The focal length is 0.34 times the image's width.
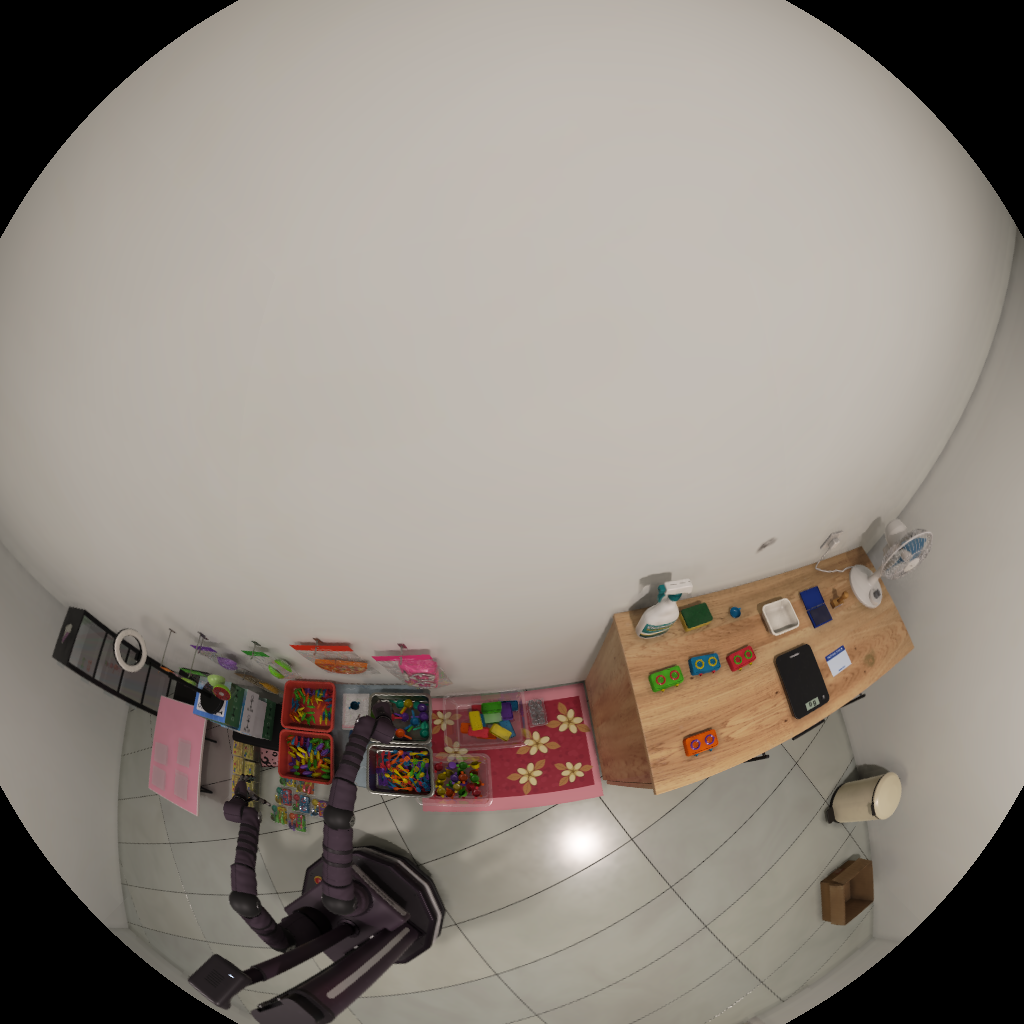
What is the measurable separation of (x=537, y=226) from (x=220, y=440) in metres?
0.555

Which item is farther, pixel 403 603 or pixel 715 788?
pixel 715 788

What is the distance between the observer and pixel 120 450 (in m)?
0.371

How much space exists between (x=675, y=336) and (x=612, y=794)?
5.632 feet

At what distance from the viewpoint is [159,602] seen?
78.7 cm

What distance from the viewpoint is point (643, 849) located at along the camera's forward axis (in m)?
0.956

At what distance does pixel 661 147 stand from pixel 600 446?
44.2 centimetres

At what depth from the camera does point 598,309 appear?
369mm

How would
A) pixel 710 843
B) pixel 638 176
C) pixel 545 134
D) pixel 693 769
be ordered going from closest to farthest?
pixel 545 134, pixel 638 176, pixel 693 769, pixel 710 843

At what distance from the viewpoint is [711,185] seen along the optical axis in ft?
0.774

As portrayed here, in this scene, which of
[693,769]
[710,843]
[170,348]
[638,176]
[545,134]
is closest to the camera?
[545,134]

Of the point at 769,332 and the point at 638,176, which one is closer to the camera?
the point at 638,176

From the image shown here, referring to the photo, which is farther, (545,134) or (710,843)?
(710,843)

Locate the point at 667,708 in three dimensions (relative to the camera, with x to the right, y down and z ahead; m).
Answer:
(0.418, 0.528, 0.774)

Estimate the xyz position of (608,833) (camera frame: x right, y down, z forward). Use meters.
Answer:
(0.427, 1.422, 1.041)

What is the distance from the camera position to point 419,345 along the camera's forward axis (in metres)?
0.384

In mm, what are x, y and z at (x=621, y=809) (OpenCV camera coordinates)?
(492, 1335, 1115)

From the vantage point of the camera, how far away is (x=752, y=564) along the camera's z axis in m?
0.912

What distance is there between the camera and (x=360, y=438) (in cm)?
47.1

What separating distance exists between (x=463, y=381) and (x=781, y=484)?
2.399 feet

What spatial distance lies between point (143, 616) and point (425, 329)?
5.755ft

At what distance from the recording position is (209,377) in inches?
13.59

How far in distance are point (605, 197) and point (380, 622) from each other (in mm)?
1027
